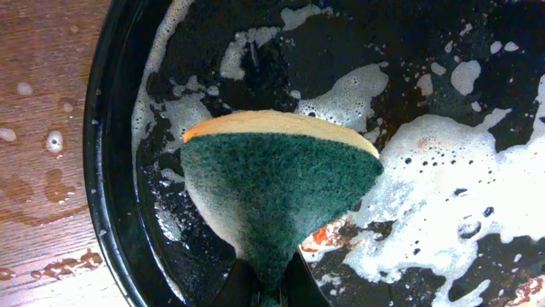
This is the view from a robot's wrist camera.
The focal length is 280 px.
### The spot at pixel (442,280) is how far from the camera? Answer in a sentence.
Its depth is about 18.9 centimetres.

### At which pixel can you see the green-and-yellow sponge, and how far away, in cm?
(277,192), 7.1 centimetres

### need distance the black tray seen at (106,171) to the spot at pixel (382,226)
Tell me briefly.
Straight line: 15.9 centimetres.

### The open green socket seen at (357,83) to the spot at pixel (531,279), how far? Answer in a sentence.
I don't see any open green socket in this image.

